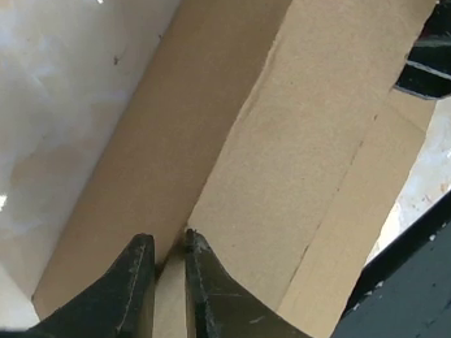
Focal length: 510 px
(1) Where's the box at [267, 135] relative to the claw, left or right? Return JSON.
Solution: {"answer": "right"}
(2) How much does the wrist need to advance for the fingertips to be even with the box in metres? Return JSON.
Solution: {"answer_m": 0.028}
